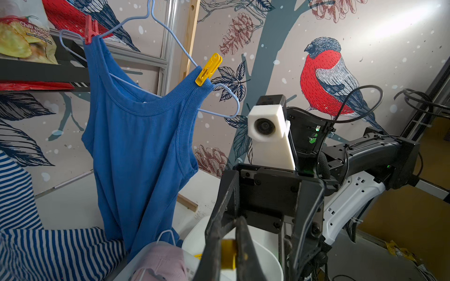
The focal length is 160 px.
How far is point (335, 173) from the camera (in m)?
0.27
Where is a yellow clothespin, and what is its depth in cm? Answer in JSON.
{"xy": [214, 61], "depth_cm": 25.1}
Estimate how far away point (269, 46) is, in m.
0.63
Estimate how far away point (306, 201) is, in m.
0.14
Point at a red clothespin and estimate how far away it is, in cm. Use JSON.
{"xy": [89, 33], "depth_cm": 29.7}
